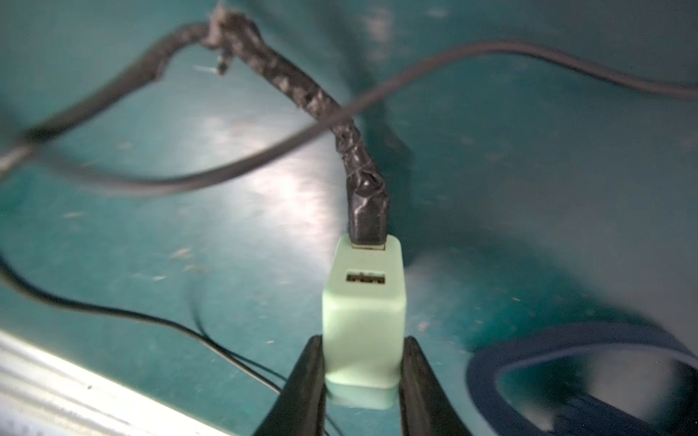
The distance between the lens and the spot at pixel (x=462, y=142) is 9.4 centimeters.
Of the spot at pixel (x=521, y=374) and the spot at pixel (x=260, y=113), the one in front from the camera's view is the spot at pixel (x=260, y=113).
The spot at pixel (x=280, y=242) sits 11.7 centimeters from the camera.
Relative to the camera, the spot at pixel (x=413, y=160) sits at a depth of 9.7 centimeters.
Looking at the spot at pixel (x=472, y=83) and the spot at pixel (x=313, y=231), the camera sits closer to the spot at pixel (x=472, y=83).
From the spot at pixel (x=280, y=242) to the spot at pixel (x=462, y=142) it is 8.8 centimeters.
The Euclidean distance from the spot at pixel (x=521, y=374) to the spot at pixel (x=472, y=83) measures 15.0 centimeters.
